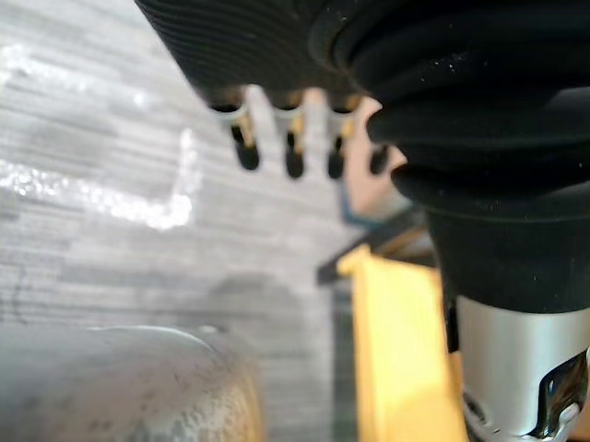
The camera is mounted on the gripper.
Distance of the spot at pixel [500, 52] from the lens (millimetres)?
Looking through the camera, the spot at pixel [500, 52] is about 42 mm away.
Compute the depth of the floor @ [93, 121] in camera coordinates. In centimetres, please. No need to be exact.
The camera is separated from the floor @ [93, 121] by 53 cm.
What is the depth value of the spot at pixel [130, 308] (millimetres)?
From the viewpoint of this photo, the spot at pixel [130, 308] is 439 mm away.
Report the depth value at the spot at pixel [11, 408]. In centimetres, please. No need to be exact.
The spot at pixel [11, 408] has a depth from the camera of 6 cm.
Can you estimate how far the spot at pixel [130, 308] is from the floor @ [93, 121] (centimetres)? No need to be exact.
The 3D distance between the floor @ [93, 121] and the spot at pixel [130, 308] comes to 38 cm.
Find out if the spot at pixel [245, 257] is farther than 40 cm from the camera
Yes.
